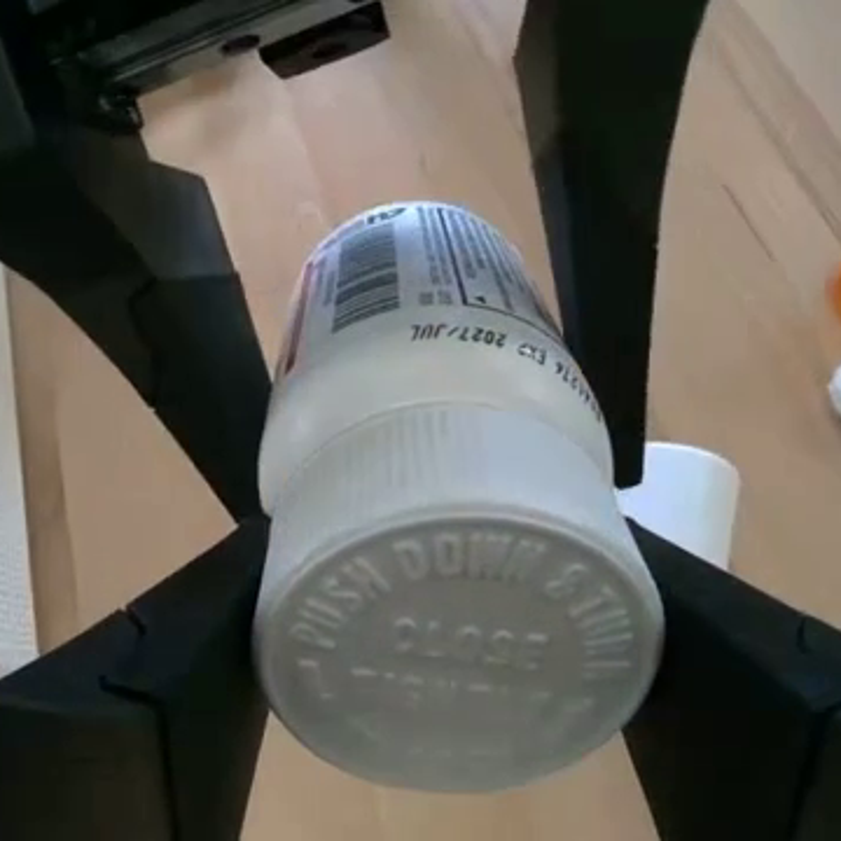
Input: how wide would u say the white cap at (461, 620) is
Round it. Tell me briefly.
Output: The real width of the white cap at (461, 620) is roughly 4 cm.
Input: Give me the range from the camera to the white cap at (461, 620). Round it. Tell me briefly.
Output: The range from the camera to the white cap at (461, 620) is 8 cm.
